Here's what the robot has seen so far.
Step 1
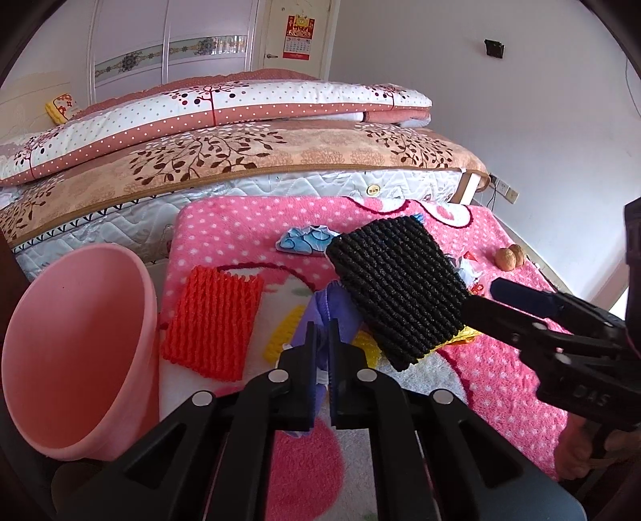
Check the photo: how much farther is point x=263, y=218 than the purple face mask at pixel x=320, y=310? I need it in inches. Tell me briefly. Estimated 5.3 in.
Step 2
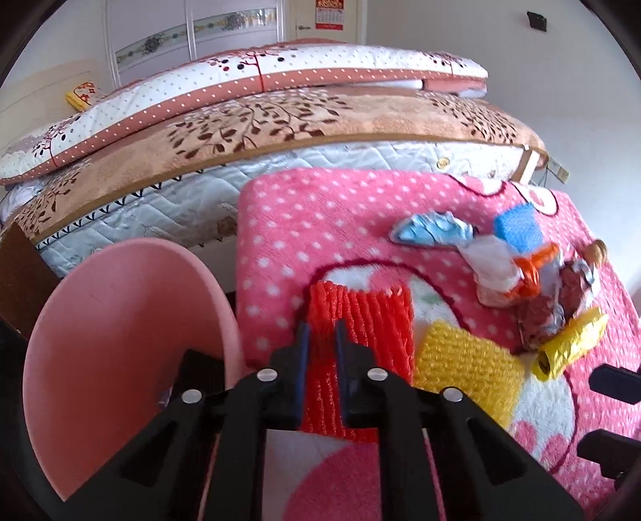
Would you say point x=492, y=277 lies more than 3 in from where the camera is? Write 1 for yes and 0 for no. 1
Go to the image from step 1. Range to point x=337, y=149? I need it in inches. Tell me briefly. Approximately 21.3 in.
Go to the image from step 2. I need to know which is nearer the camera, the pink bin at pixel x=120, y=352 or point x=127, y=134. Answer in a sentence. The pink bin at pixel x=120, y=352 is nearer.
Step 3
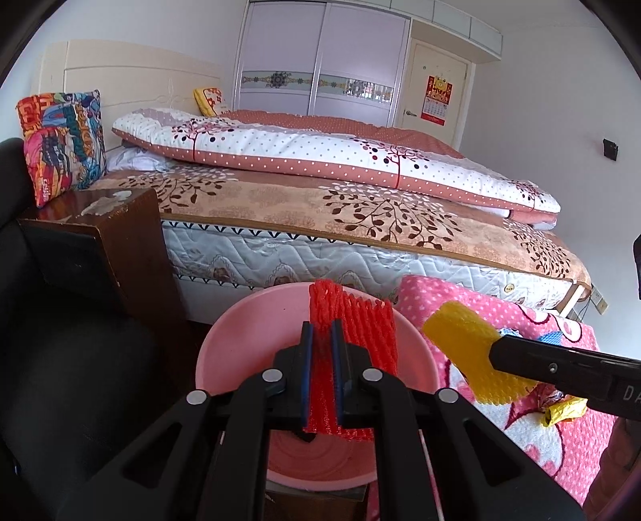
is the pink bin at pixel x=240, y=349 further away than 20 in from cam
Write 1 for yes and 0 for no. 0
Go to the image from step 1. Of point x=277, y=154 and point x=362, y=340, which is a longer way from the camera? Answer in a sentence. Point x=277, y=154 is further.
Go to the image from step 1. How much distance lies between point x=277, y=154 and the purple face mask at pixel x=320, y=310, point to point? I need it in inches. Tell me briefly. Around 16.6 in, point to point.
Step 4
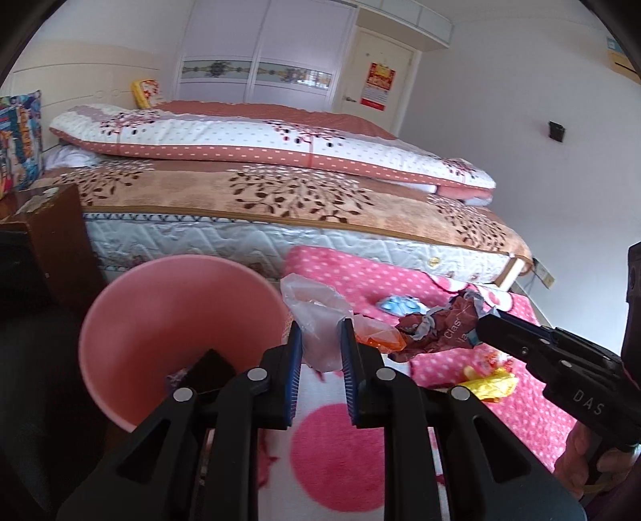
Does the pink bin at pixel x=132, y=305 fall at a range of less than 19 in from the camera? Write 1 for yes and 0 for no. 1
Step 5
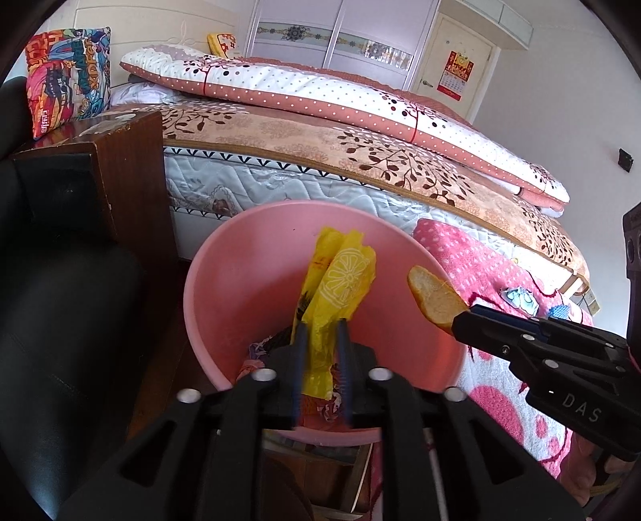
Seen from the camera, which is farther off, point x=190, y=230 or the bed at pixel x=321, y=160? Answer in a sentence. My answer is point x=190, y=230.
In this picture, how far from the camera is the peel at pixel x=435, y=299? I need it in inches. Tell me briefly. 5.6 in or so.
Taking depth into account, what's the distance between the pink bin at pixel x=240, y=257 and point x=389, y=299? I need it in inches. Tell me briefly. roughly 6.5 in
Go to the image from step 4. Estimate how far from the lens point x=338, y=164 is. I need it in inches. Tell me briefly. Roughly 28.1 in from the viewpoint.
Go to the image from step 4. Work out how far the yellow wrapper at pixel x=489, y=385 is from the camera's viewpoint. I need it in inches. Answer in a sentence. The depth is 8.2 in.
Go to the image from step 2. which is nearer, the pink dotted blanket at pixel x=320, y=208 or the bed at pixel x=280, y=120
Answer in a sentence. The closer one is the pink dotted blanket.
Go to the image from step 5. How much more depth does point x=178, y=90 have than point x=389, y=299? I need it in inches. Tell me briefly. 10.1 in farther.
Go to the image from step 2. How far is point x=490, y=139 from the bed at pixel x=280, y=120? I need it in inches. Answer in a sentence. I'd say 21.5 in.
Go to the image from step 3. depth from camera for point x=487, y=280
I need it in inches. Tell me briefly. 23.2 in from the camera.
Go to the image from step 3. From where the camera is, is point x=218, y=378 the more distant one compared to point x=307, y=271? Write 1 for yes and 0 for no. 0
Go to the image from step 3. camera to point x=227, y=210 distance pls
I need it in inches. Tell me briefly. About 19.8 in.
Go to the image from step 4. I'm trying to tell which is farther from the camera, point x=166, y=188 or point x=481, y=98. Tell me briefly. Point x=481, y=98, by depth.
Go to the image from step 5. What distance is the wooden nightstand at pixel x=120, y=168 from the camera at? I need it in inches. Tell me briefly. Approximately 11.2 in.
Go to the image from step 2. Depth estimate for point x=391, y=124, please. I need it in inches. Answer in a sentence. The camera is 16.2 in from point x=391, y=124.
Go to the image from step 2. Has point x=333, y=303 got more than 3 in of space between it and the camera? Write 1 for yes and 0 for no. 1
